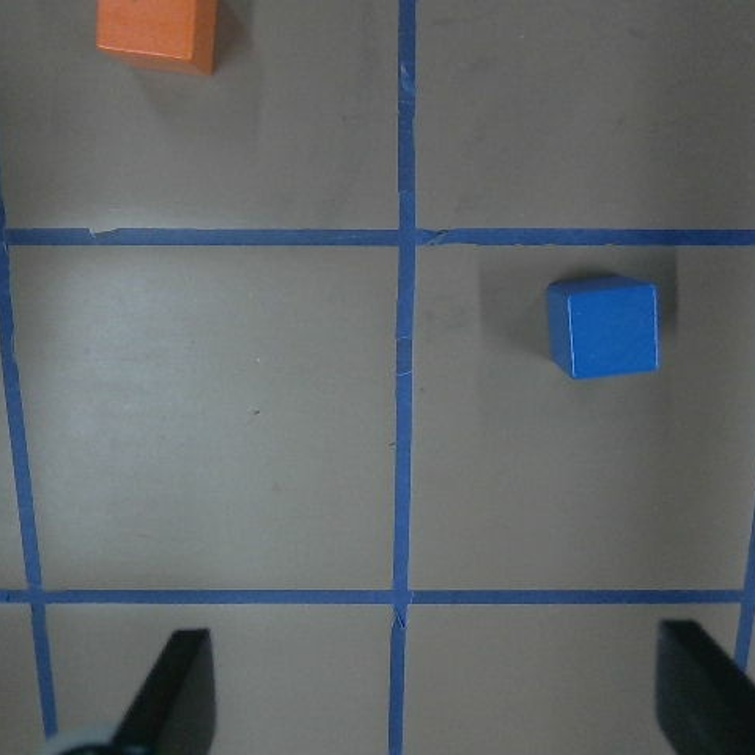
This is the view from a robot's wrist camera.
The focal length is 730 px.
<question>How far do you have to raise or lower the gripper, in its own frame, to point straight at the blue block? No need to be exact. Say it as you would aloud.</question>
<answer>up by six centimetres</answer>
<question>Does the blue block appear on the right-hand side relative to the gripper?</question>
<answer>yes</answer>
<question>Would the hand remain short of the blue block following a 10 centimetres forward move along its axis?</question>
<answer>yes</answer>
